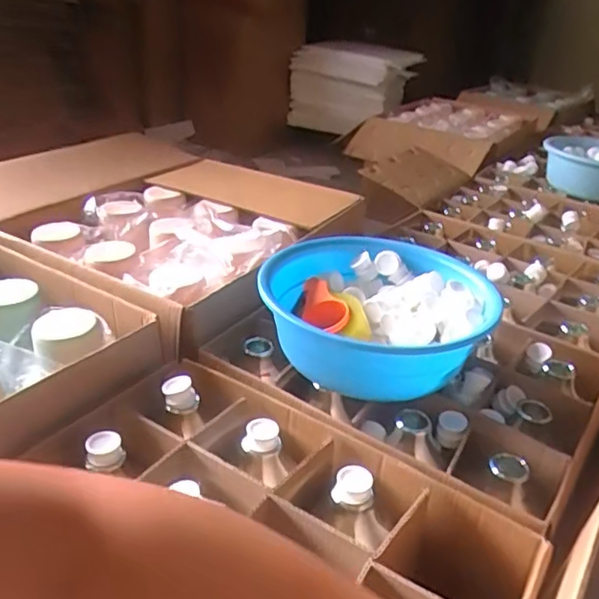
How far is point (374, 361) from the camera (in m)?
0.864
